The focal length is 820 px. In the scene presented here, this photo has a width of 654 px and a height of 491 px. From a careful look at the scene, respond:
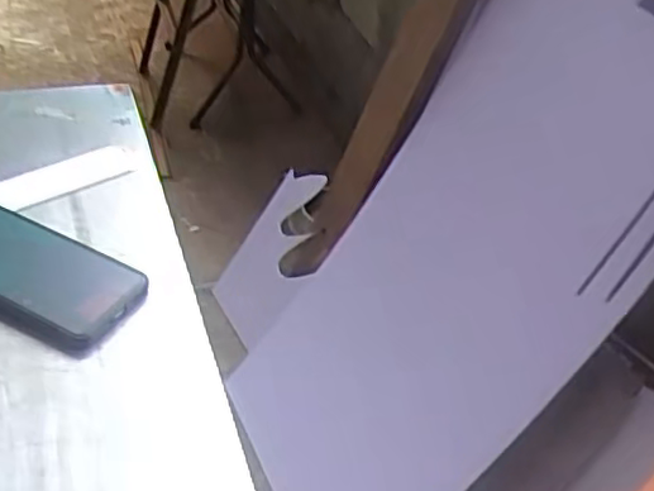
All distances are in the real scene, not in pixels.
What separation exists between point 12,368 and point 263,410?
3.401ft

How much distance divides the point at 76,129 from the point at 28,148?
4.7cm

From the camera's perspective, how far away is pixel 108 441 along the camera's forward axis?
18.86 inches

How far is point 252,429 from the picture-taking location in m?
1.516

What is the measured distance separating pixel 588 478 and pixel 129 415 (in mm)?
803

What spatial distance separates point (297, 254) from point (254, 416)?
314 millimetres

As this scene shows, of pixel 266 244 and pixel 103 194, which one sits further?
pixel 266 244

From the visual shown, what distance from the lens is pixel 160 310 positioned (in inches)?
22.12

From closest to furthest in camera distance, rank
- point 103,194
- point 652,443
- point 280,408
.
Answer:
point 103,194 < point 652,443 < point 280,408

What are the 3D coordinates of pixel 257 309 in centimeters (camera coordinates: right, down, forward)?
(-13.4, 12.3, 156.9)

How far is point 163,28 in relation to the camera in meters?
2.550

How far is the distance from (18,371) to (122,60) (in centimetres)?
230.8

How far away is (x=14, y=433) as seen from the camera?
473 mm

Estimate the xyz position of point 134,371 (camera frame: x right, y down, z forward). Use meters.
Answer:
(-0.123, 0.081, 0.519)

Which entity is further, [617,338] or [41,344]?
[617,338]

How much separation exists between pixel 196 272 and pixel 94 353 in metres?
1.239

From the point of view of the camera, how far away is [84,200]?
0.646 meters

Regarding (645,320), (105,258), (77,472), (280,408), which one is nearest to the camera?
(77,472)

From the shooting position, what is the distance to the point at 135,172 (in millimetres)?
699

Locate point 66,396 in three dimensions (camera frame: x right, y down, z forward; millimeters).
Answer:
(-160, 93, 497)

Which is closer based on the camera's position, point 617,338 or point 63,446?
point 63,446

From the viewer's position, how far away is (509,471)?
1124 mm

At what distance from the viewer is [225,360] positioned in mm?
1569
